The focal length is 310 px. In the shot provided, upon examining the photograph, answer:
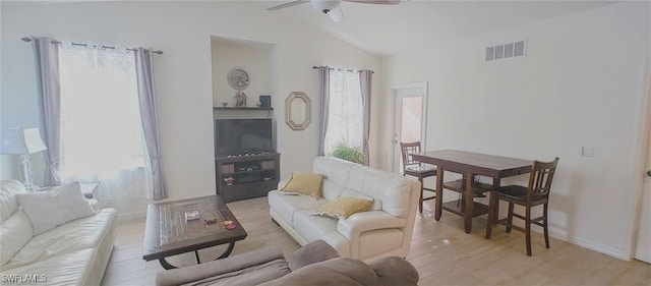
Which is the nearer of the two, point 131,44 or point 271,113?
point 131,44

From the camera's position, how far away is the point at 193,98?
176 inches

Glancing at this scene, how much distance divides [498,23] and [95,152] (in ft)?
17.2

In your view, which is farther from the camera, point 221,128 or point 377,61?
point 377,61

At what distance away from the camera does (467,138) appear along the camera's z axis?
4523mm

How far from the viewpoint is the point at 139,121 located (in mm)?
4055

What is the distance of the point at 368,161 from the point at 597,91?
368cm

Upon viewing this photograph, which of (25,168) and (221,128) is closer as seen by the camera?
(25,168)

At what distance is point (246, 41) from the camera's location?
489 cm

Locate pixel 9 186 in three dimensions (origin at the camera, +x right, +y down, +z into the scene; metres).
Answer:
(-2.68, 0.37, 2.63)

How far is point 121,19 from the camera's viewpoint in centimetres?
390

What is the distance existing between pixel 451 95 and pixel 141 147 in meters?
4.46

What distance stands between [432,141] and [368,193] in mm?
2502

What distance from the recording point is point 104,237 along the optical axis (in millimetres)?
2648

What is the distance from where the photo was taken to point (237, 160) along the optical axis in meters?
4.91

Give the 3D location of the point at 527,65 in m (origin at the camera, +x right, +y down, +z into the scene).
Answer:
(2.42, -0.93, 3.72)

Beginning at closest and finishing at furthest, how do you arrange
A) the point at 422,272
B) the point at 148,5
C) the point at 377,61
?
the point at 422,272, the point at 148,5, the point at 377,61

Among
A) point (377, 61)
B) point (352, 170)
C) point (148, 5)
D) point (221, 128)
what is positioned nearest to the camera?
point (352, 170)

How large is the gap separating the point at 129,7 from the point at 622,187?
19.2 ft

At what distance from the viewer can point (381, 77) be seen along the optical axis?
20.2ft

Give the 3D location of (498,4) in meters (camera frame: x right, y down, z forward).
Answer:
(1.91, -1.53, 3.43)

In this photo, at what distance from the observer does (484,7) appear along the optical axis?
3.55m

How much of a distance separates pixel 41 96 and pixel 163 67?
4.35 ft
